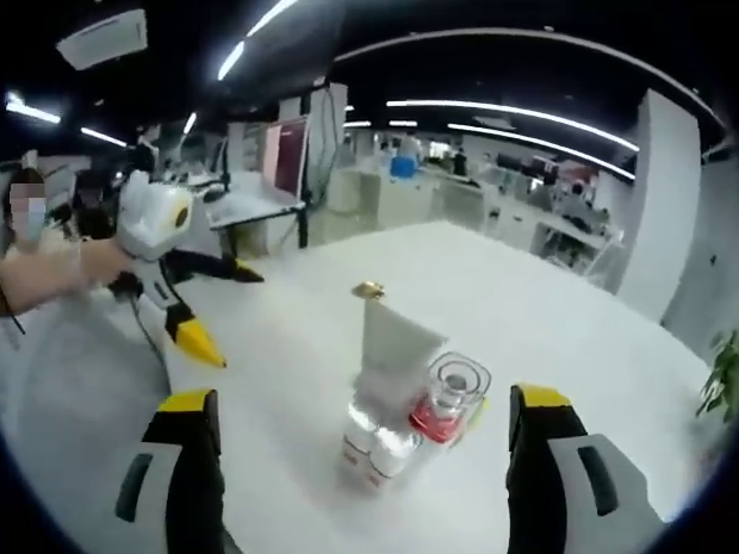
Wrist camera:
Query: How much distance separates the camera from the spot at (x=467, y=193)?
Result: approximately 182.0 cm
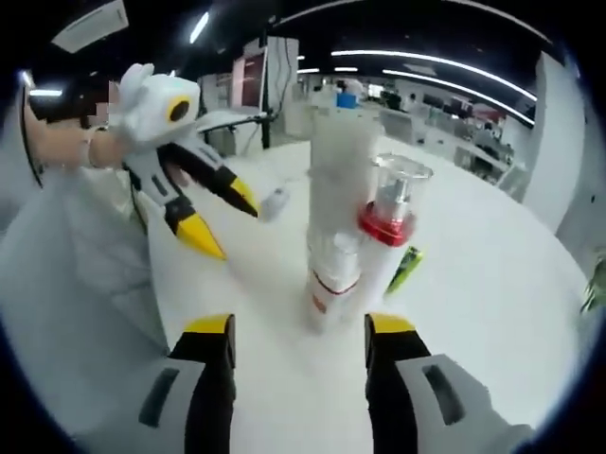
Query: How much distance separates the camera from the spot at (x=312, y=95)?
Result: approximately 300.8 cm
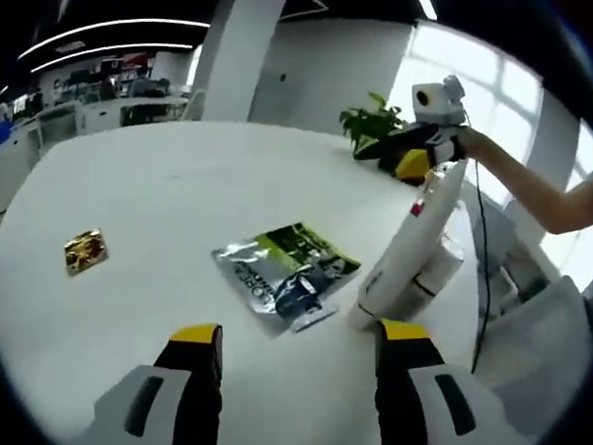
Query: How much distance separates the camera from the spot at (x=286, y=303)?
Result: approximately 19.6 cm
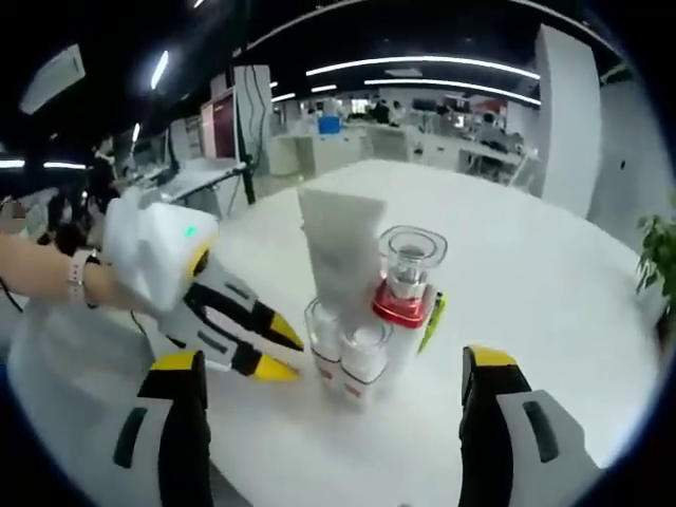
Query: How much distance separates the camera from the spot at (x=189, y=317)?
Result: approximately 14.7 cm
